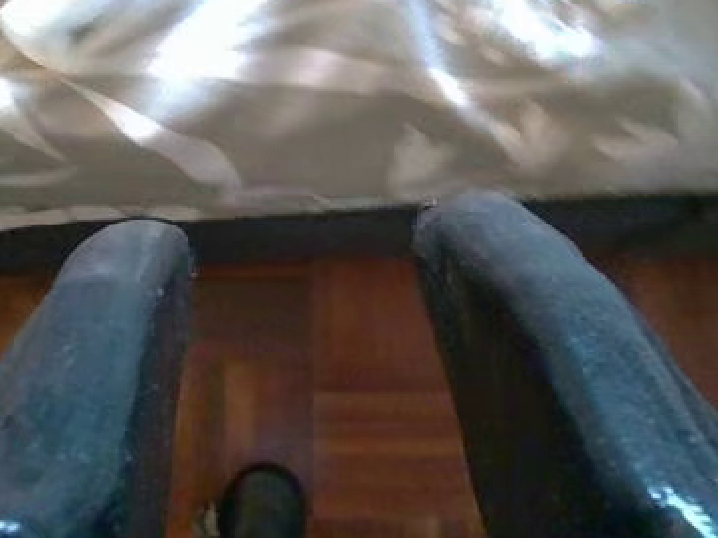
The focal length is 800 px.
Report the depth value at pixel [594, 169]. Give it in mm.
365mm
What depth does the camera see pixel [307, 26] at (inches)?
11.3in
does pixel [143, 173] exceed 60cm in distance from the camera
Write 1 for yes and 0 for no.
0
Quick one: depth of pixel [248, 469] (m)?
0.691m
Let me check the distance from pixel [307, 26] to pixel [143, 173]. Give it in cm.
10.5cm
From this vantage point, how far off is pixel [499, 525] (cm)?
8.6cm
